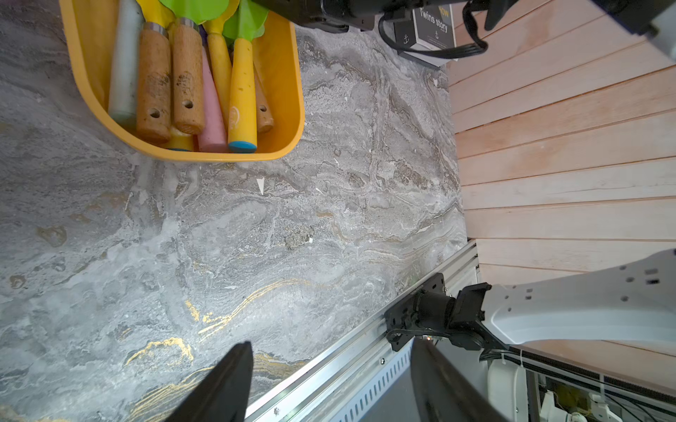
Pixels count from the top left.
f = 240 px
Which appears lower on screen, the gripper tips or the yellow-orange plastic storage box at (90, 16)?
the gripper tips
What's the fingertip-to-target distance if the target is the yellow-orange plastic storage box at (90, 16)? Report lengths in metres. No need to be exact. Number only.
0.29
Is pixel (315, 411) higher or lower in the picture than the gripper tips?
lower
